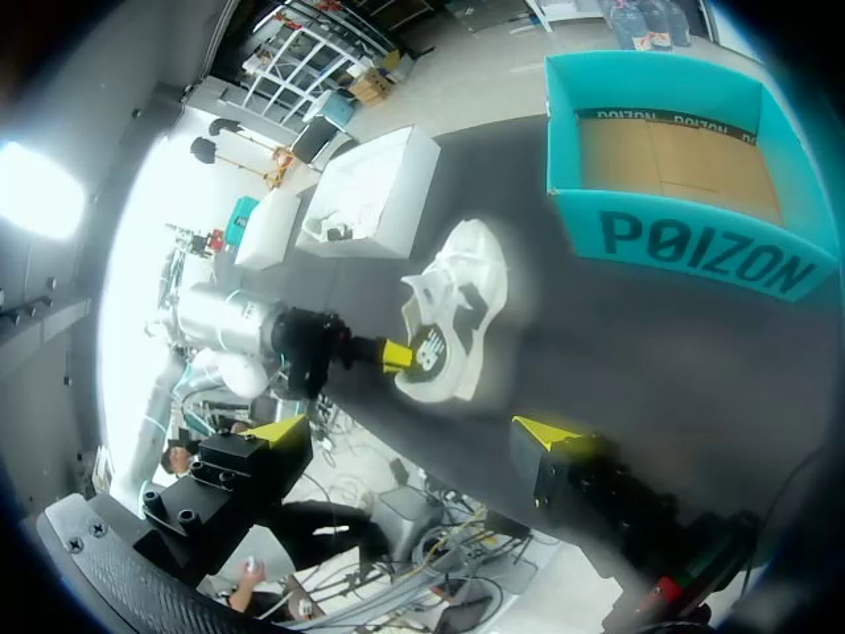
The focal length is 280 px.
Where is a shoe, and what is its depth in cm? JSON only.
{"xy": [450, 311], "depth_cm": 35.9}
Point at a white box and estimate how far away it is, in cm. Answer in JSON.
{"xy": [371, 192], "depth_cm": 68.6}
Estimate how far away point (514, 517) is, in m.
0.317
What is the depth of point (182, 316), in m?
0.337
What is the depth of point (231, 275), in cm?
185.4
